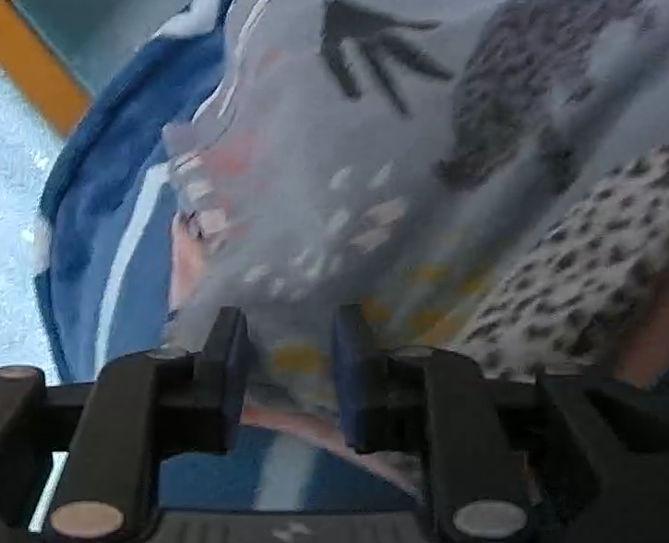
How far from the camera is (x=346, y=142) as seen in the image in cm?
19.0

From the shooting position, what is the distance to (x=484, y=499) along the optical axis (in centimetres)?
6.8

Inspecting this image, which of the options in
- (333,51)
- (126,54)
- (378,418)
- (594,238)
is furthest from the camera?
(126,54)

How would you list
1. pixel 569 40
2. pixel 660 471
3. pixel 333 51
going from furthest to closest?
pixel 333 51 → pixel 569 40 → pixel 660 471

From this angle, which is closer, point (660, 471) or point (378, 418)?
point (660, 471)

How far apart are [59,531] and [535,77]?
0.491 feet

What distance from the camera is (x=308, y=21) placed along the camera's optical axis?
22.4cm

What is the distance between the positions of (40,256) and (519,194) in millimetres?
312

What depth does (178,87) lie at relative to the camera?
1.065ft

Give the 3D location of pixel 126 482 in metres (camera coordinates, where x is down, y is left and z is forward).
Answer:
(0.023, 0.022, 0.069)

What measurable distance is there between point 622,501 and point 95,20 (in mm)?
414

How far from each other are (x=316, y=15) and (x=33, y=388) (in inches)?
6.89

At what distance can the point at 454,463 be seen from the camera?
0.074m

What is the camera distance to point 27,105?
0.371 metres

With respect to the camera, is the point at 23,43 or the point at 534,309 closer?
the point at 534,309

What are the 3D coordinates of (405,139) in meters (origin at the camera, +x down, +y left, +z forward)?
(-0.035, -0.019, 0.179)

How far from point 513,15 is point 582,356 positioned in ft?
0.335

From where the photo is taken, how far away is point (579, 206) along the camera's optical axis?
0.464ft

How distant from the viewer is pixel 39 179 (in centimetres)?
38.8

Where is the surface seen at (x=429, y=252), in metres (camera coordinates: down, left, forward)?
(-0.004, -0.022, 0.159)

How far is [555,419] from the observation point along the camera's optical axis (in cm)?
8.6

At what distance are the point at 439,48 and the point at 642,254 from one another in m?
0.091

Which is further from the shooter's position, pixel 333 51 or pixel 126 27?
pixel 126 27
